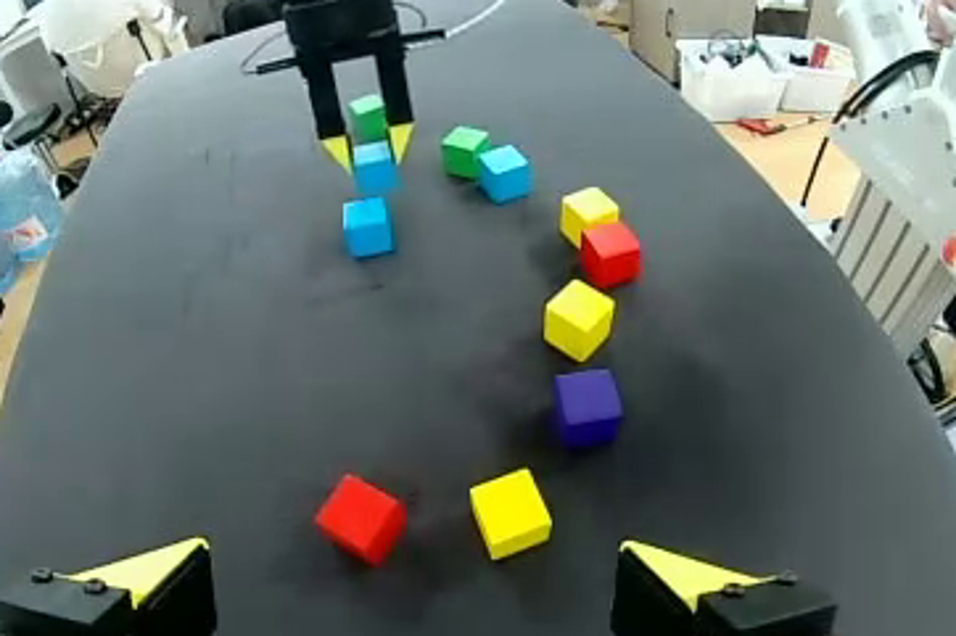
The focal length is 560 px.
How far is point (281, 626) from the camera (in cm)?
25.2
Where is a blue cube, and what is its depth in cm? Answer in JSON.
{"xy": [365, 215], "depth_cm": 39.0}
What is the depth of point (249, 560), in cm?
27.7
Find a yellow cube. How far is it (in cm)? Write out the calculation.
Position in the image: (511, 513)
Endpoints: (478, 526), (542, 502)
Apparent size = √((542 - 478)² + (526 - 502)²) = 68 px
Actual size ≈ 3.2 cm
Distance from the camera = focal length · actual size / apparent size = 560 · 3.2 / 68 = 26.4 cm
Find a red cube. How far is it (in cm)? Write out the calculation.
Position in the image: (360, 518)
Endpoints: (346, 547), (380, 490)
Apparent size = √((380 - 346)² + (547 - 490)²) = 66 px
Actual size ≈ 3.2 cm
Distance from the camera = focal length · actual size / apparent size = 560 · 3.2 / 66 = 27.2 cm
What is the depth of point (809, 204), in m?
1.42
